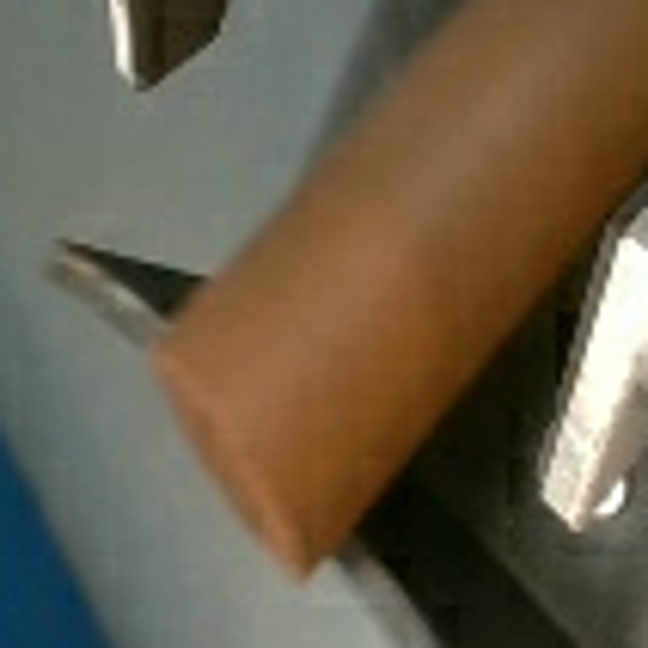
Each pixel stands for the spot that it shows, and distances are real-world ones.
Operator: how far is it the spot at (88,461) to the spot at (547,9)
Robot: 17.6 cm
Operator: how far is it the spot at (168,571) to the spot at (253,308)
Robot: 13.5 cm
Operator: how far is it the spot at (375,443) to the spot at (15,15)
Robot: 21.4 cm
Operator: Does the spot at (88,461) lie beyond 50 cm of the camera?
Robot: no
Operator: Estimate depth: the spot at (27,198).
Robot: 30.8 cm
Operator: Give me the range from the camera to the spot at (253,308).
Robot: 15.2 cm
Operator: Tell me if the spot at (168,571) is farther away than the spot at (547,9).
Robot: yes
